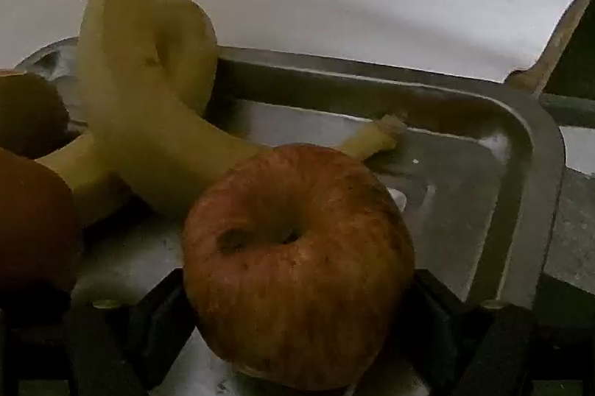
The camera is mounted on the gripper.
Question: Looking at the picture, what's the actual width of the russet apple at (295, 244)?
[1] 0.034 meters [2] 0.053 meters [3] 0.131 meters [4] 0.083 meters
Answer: [2]

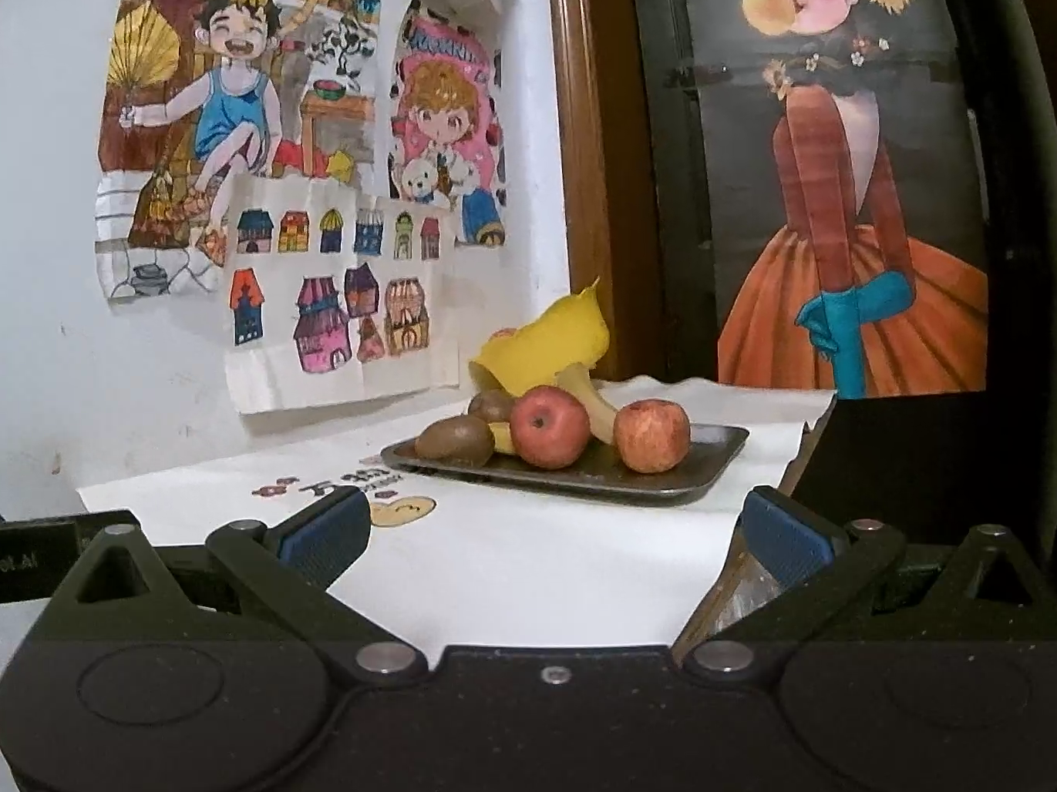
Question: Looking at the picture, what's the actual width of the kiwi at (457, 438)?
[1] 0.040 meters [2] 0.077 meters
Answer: [1]

